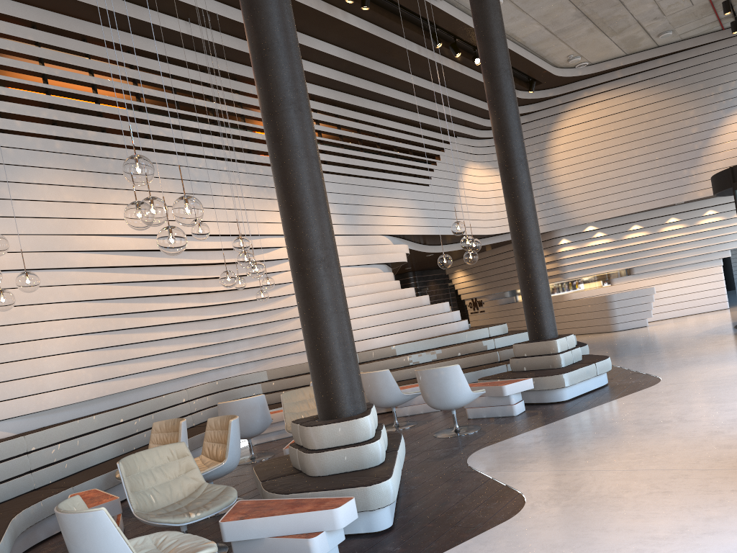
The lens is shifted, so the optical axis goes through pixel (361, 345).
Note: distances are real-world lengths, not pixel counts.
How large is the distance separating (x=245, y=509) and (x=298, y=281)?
168cm

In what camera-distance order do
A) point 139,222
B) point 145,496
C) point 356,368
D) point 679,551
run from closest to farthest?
point 679,551
point 139,222
point 145,496
point 356,368

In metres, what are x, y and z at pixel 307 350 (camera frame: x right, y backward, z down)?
(-0.40, -4.75, 0.04)

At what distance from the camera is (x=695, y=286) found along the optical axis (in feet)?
52.2

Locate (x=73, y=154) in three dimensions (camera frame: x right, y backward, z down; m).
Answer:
(-3.20, -7.06, -2.12)

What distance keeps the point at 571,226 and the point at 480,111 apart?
3566 millimetres

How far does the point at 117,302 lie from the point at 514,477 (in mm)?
4986

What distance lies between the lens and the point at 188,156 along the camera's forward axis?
8.32 metres

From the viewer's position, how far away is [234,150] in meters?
9.22

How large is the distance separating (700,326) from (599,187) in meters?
4.18

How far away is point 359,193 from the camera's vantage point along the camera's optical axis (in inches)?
447

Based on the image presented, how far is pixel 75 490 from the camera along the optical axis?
232 inches

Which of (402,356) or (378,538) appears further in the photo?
(402,356)

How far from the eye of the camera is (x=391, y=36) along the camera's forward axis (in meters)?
10.4

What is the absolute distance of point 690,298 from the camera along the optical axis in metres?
16.0

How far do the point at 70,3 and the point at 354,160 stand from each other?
211 inches

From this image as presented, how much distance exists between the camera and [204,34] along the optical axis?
27.4 feet

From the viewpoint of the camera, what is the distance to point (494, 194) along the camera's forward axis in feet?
51.6

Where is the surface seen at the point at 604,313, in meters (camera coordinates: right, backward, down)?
(5.93, -15.48, -0.77)

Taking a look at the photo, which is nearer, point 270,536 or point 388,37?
point 270,536

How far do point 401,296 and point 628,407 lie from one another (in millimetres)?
5044

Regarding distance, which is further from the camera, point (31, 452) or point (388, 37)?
point (388, 37)

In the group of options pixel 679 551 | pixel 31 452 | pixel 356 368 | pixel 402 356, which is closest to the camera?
pixel 679 551
